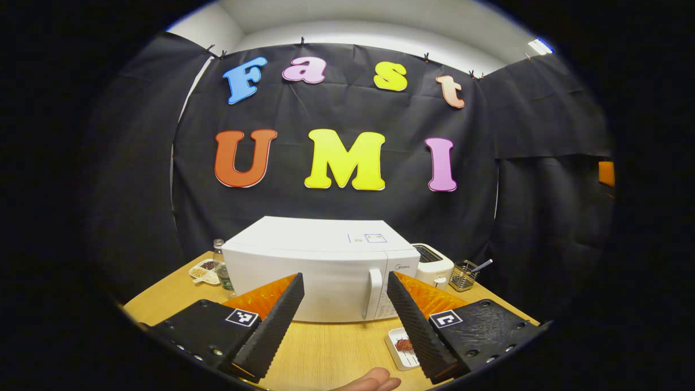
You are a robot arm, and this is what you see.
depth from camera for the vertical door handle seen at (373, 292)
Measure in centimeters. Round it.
29 centimeters

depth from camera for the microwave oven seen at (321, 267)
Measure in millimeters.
294 millimeters

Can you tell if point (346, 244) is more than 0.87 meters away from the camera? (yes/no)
no

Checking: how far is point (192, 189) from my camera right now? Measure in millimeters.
611 millimeters

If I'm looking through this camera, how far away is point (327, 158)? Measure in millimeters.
731 millimeters

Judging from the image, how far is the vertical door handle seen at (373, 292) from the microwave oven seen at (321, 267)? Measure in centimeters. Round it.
11 centimeters

